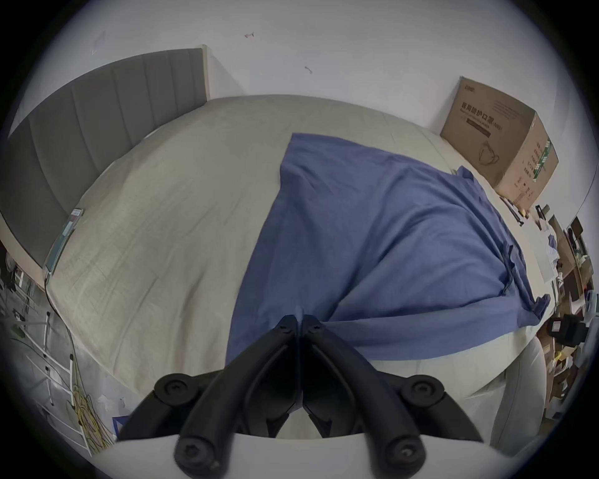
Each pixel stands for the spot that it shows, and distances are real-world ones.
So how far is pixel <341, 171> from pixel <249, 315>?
roughly 25.3 cm
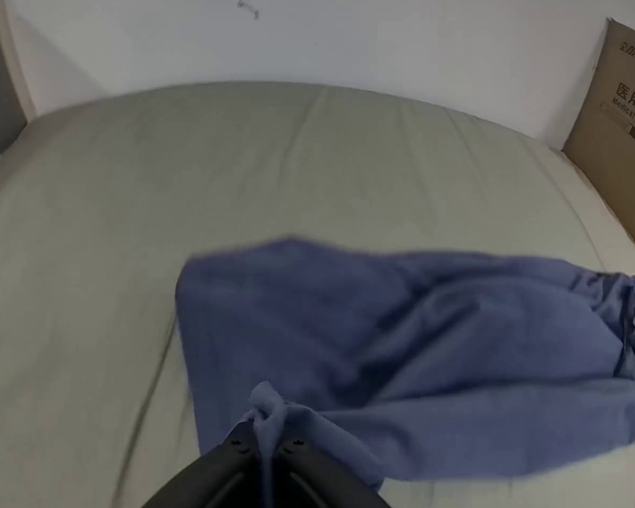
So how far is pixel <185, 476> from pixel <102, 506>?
roughly 11.1 cm
